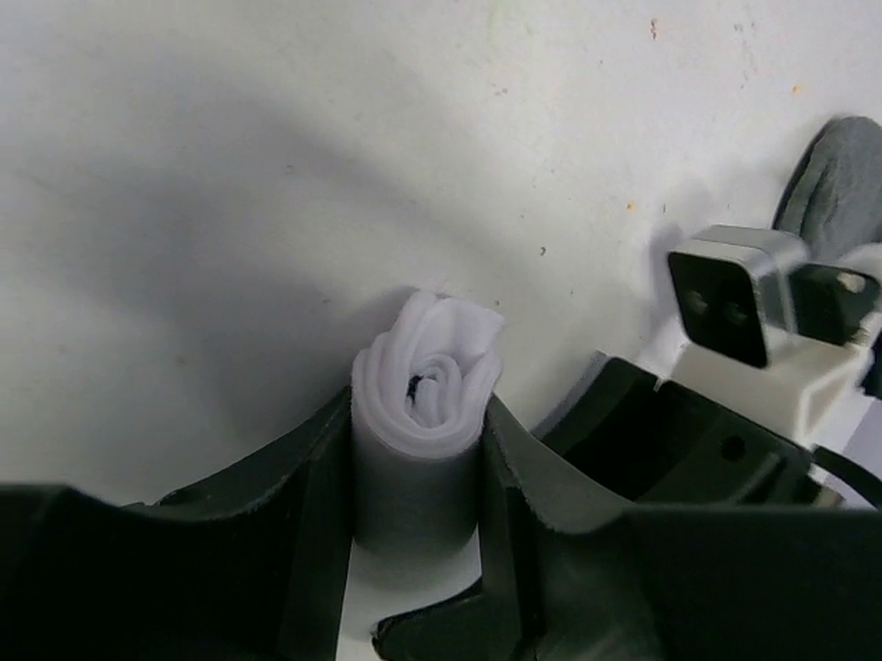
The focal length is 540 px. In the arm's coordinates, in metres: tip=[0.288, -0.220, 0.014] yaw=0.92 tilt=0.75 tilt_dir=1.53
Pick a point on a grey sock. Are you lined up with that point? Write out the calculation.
Grey sock: at (831, 203)
Going straight down, the gripper lands at: (393, 378)
Gap right in the image ~ 0.230 m
Gap up in the image ~ 0.024 m
Image right, in the arm's axes = (cos(yaw), sin(yaw)) = (cos(0.92), sin(0.92)) = (0.606, 0.796)
Image up, in the arm's axes = (-sin(yaw), cos(yaw)) = (-0.796, 0.606)
Move = gap right * image right + gap up * image up = 0.230 * (0.606, 0.796) + 0.024 * (-0.796, 0.606) = (0.120, 0.198) m
Goal = tip + move = (0.288, -0.220) + (0.120, 0.198) = (0.408, -0.022) m
Distance to move = sqrt(0.120**2 + 0.198**2) = 0.232 m
Lined up (within 0.02 m)? 0.232 >= 0.02, so no
